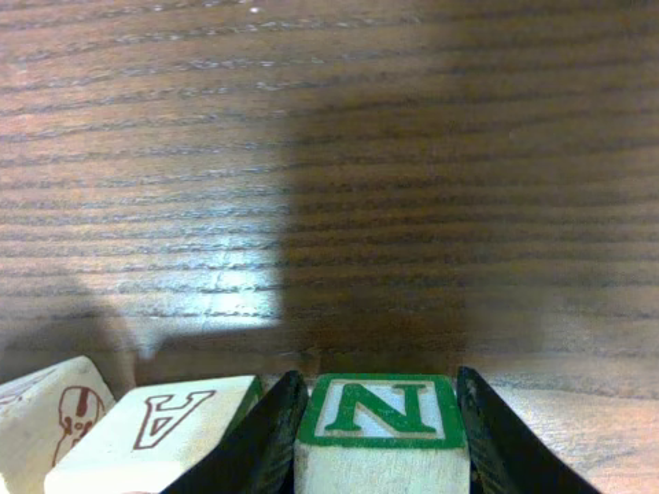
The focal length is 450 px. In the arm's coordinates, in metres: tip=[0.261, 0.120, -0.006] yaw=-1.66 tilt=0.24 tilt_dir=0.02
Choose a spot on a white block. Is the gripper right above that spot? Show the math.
White block: at (7, 437)
Where the gripper would land: (372, 408)
Offset right in the image: about -0.067 m
Offset up in the image: about 0.001 m
Image right, in the arm's axes = (cos(yaw), sin(yaw)) = (cos(-1.66), sin(-1.66)) = (-0.089, -0.996)
Image up, in the arm's axes = (-sin(yaw), cos(yaw)) = (0.996, -0.089)
Move = offset right * image right + offset up * image up = -0.067 * (-0.089, -0.996) + 0.001 * (0.996, -0.089) = (0.007, 0.067) m
Target = tip + move = (0.261, 0.120) + (0.007, 0.067) = (0.268, 0.187) m
Length of the move = sqrt(0.007^2 + 0.067^2) = 0.067 m
Lined up (within 0.02 m)? 0.067 >= 0.02, so no
